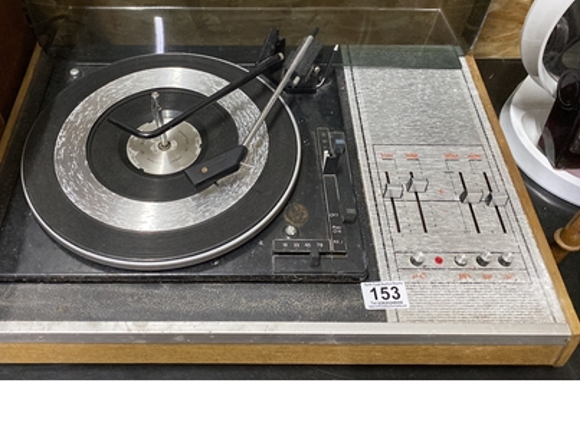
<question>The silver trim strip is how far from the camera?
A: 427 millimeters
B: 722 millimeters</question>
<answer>B</answer>
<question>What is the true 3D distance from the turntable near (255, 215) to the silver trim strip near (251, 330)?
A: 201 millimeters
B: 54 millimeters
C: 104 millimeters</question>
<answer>C</answer>
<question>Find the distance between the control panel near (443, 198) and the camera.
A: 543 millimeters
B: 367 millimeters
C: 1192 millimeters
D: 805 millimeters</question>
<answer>D</answer>
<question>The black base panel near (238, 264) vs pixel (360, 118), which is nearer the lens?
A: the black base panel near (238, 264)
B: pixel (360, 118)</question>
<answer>A</answer>
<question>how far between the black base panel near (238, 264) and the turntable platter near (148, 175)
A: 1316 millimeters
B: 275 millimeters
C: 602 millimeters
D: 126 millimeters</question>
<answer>D</answer>
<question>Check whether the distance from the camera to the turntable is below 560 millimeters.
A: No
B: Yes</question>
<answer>A</answer>
